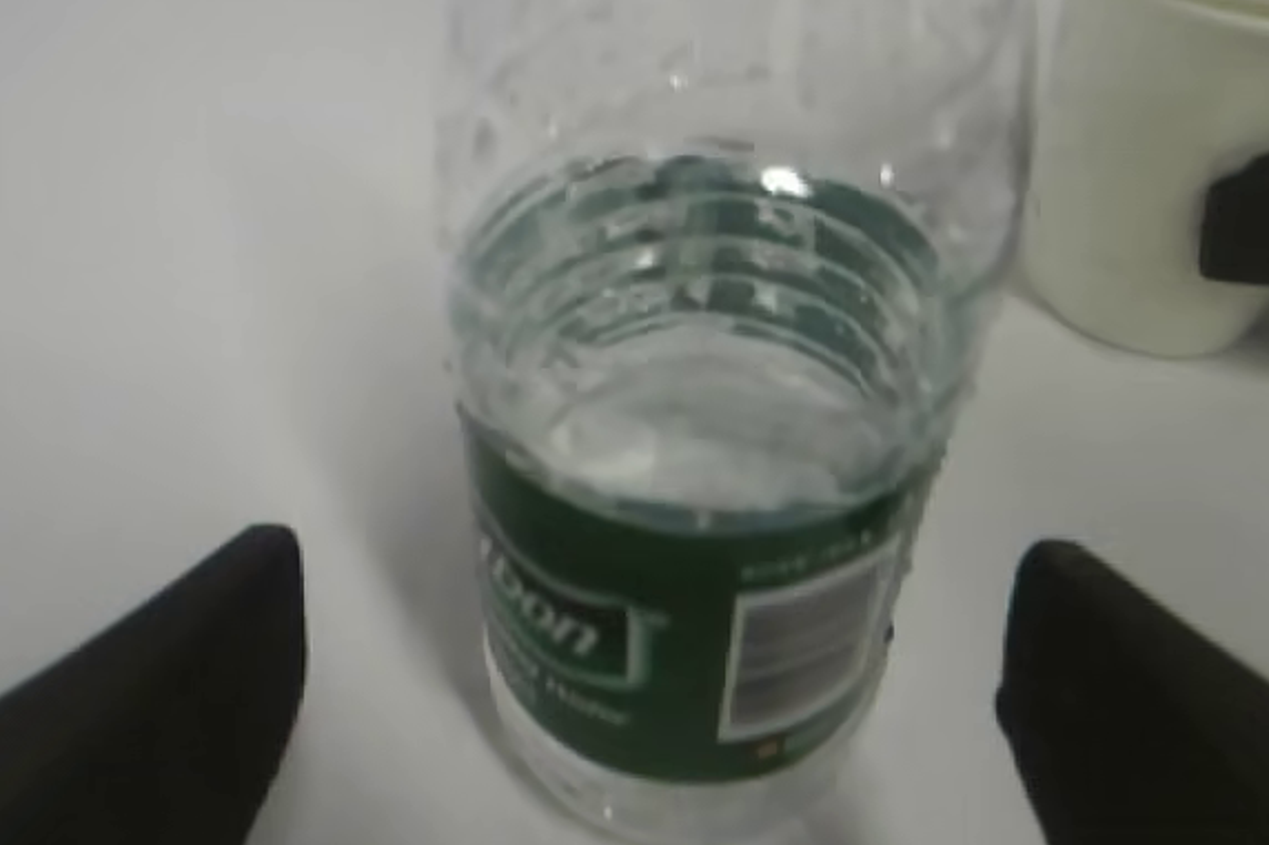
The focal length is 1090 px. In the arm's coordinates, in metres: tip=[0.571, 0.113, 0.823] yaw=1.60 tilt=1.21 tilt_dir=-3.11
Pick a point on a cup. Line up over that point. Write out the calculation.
Cup: at (1181, 92)
Spot straight below the gripper: (668, 583)
Gap right in the picture ≈ 0.090 m
Gap up in the picture ≈ 0.101 m
Picture right, in the arm's axes = (cos(yaw), sin(yaw)) = (cos(1.60), sin(1.60)) = (-0.029, 1.000)
Picture up, in the arm's axes = (-sin(yaw), cos(yaw)) = (-1.000, -0.029)
Move = gap right × picture right + gap up × picture up = 0.090 × (-0.029, 1.000) + 0.101 × (-1.000, -0.029) = (-0.104, 0.087) m
New position = tip + move = (0.571, 0.113) + (-0.104, 0.087) = (0.467, 0.200) m
Distance to move = √((-0.104)² + 0.087²) = 0.136 m
Lined up to begin with (within 0.02 m)? 0.136 ≥ 0.02, so no
